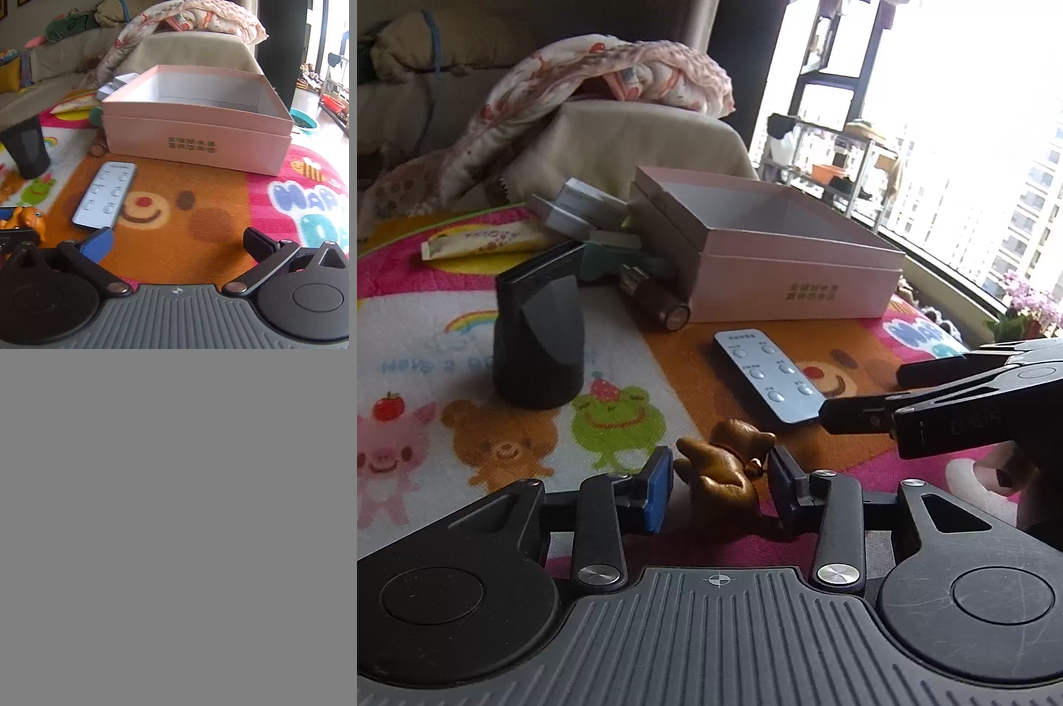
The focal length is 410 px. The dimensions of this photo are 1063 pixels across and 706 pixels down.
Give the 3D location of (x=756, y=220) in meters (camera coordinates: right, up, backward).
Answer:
(0.057, 0.162, -0.475)

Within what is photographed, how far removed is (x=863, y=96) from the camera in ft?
7.379

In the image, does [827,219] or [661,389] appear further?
[827,219]

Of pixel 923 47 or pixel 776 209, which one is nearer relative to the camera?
pixel 776 209

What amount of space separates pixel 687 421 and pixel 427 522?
134 millimetres

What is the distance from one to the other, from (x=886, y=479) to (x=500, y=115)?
583 millimetres

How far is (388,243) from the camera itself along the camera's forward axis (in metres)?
0.294

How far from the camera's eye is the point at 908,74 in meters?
1.988

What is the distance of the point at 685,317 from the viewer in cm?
26.8

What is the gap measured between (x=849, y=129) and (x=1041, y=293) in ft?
4.566

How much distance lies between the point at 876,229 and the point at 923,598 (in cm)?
253.1

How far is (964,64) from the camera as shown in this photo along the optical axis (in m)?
1.642

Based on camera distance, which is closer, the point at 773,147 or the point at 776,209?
the point at 776,209

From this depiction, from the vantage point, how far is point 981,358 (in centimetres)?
22.1

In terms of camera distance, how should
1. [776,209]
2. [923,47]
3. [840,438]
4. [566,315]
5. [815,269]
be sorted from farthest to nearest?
1. [923,47]
2. [776,209]
3. [815,269]
4. [840,438]
5. [566,315]

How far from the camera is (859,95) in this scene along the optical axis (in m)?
2.262

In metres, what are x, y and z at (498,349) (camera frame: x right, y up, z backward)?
(-0.099, 0.002, -0.171)

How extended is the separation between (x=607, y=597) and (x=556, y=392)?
0.473 feet

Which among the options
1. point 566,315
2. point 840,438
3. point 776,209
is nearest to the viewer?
point 566,315

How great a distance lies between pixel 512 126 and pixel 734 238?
387 millimetres

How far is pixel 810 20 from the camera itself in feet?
7.803

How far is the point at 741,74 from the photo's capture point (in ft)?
3.165

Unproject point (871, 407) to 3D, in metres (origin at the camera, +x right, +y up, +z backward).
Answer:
(0.078, -0.026, -0.185)
